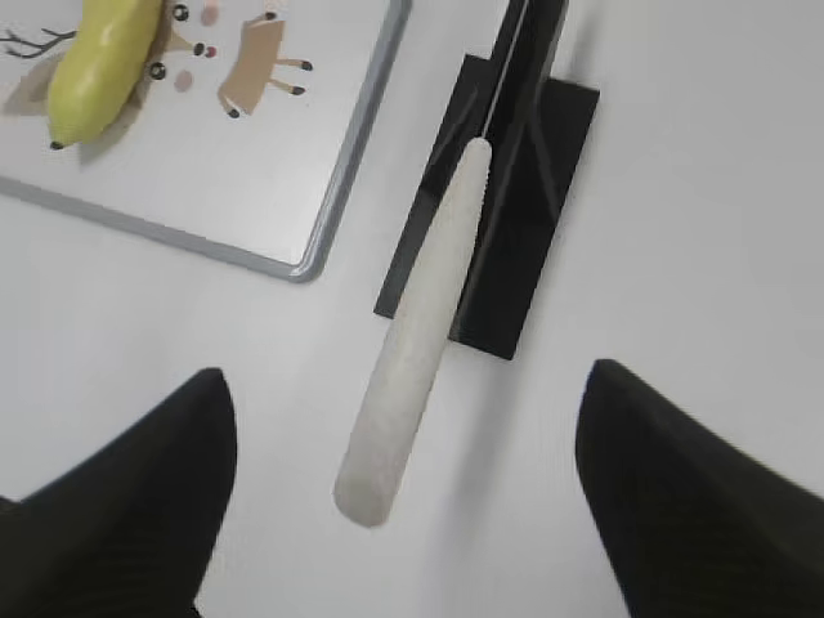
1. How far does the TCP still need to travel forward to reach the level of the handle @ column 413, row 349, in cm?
7.0
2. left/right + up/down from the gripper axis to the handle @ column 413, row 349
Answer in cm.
0.3 right, 2.6 down
